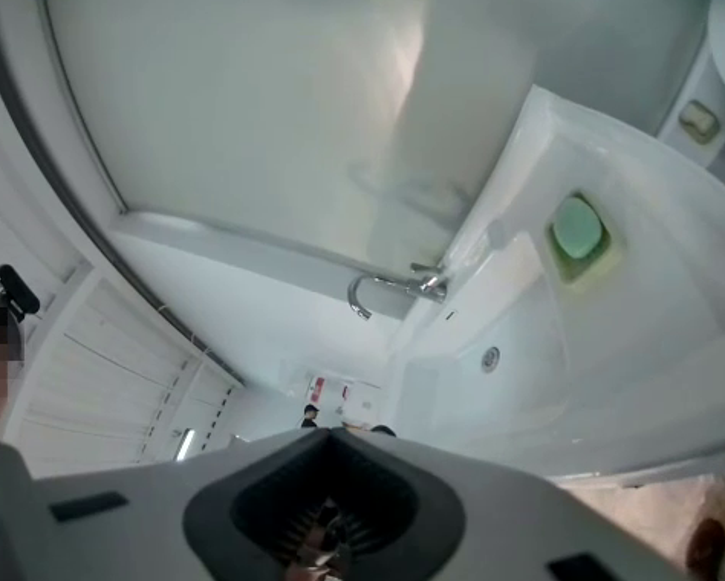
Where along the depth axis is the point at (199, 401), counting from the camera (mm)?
2778 mm
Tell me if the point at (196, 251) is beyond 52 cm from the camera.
yes
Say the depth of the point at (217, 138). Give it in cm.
60.3 cm
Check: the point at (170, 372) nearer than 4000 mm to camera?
yes
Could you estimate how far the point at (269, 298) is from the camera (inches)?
40.2 in
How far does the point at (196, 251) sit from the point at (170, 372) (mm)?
2370 mm
